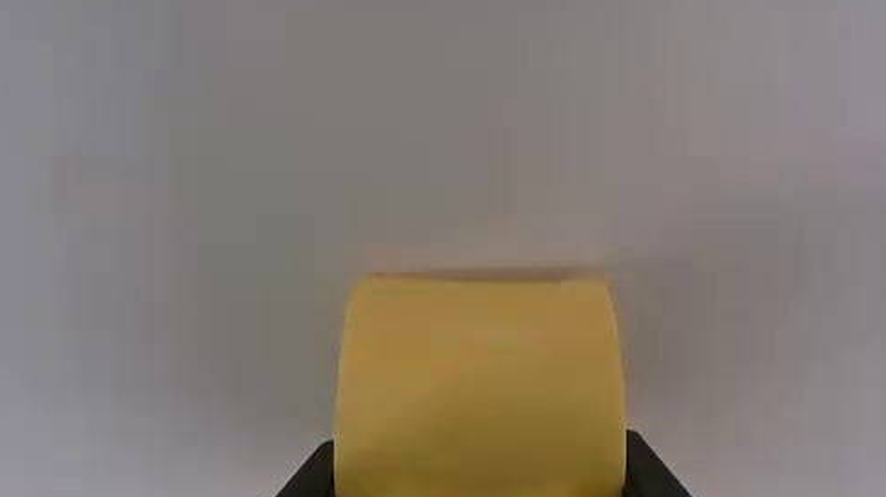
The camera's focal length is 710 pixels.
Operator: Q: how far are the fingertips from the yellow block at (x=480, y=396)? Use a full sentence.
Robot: Measured at the fingertips, my distance to the yellow block at (x=480, y=396) is 0.026 m.
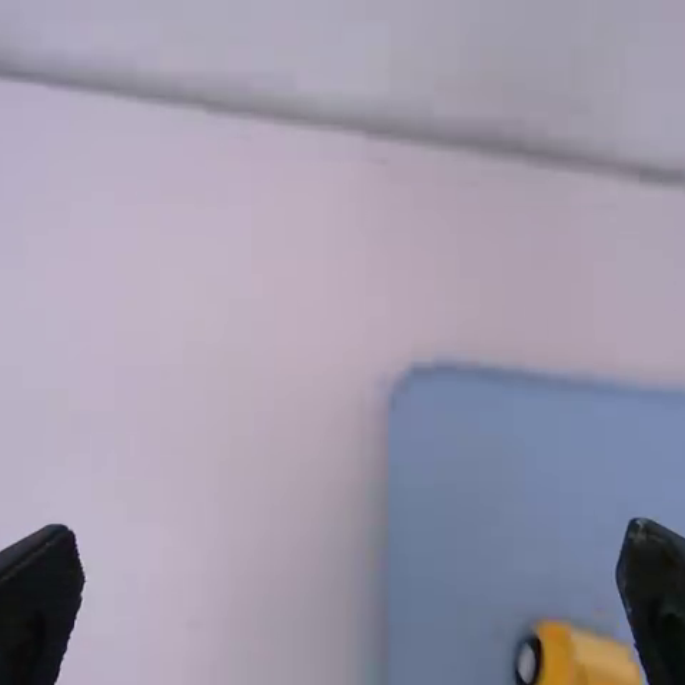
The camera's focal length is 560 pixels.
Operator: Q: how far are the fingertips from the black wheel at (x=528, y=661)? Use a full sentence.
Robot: Measured at the fingertips, my distance to the black wheel at (x=528, y=661) is 0.271 m.
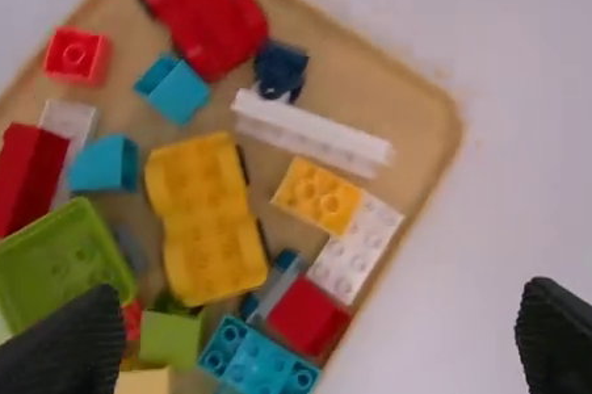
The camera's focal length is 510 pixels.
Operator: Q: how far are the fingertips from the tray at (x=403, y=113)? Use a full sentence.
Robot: Measured at the fingertips, my distance to the tray at (x=403, y=113) is 0.267 m.
